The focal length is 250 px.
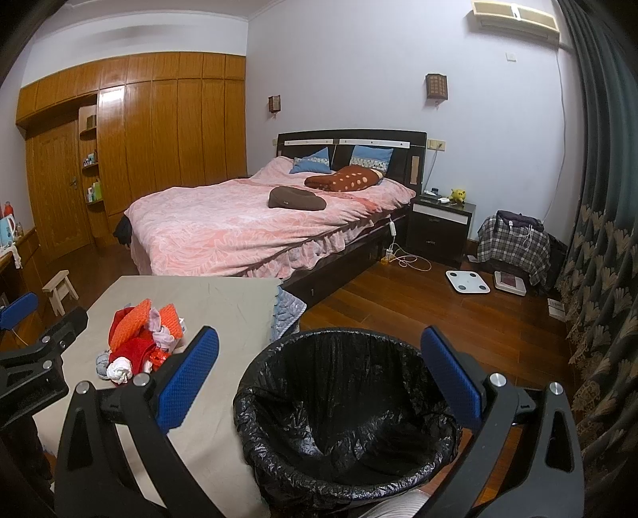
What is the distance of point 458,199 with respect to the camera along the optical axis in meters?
1.741

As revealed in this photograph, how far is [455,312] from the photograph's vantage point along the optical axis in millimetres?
1251

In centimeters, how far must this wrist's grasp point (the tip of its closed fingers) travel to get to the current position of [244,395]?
24.8

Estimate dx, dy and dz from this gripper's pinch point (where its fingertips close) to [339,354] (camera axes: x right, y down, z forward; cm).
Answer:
(3.7, 14.6, 32.6)

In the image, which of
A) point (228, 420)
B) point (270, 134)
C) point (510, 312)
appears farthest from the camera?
point (270, 134)

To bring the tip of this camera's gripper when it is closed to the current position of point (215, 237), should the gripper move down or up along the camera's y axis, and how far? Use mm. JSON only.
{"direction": "up", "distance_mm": 131}

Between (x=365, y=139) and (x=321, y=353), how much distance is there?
7.412 feet

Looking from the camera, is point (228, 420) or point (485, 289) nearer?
point (228, 420)

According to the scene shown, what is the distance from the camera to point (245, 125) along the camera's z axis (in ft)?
10.825

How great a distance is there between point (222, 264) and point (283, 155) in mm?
2464

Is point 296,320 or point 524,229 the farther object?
point 524,229

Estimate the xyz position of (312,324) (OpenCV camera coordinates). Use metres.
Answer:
(-0.036, 0.322, 1.224)

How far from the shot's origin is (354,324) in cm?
121.8

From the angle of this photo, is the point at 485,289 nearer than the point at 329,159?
Yes

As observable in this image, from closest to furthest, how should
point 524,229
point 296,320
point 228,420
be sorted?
1. point 228,420
2. point 296,320
3. point 524,229

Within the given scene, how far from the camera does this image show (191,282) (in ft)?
2.090

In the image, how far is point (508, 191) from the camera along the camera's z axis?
59.09 inches

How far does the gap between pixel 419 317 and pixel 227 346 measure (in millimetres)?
1097

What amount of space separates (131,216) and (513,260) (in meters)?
2.850

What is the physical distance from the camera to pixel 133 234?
56.11 inches

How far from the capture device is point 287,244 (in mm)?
1089

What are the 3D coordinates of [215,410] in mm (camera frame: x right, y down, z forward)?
(-161, 231, 301)

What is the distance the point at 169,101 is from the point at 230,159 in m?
1.371

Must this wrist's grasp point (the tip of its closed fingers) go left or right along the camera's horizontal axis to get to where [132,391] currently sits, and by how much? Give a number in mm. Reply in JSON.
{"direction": "left", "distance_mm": 66}

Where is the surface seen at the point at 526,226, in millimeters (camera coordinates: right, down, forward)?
(1549, -260, 1326)

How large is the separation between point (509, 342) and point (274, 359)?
128.5 centimetres

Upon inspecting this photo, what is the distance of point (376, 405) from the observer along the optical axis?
16.57 inches
